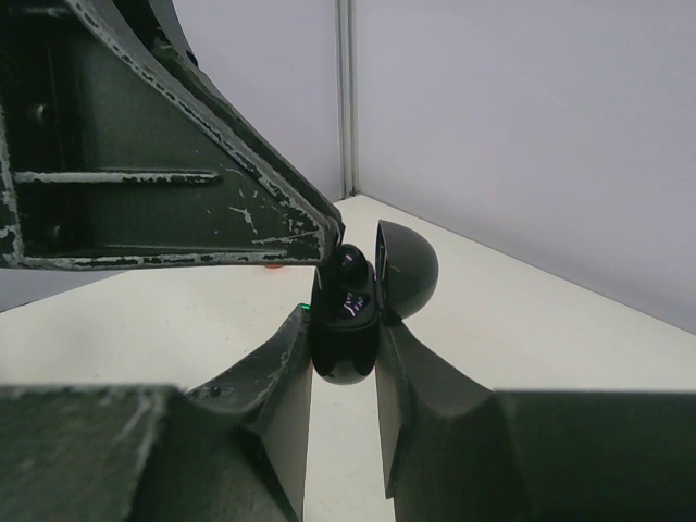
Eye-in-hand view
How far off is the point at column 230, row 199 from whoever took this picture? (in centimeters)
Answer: 11.5
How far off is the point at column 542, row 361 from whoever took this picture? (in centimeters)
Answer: 47.3
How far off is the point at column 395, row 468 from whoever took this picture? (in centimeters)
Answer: 8.7
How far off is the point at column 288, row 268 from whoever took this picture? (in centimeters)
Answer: 66.4
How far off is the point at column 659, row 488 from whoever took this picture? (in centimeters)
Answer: 3.0
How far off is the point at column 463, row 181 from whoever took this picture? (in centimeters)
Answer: 73.2
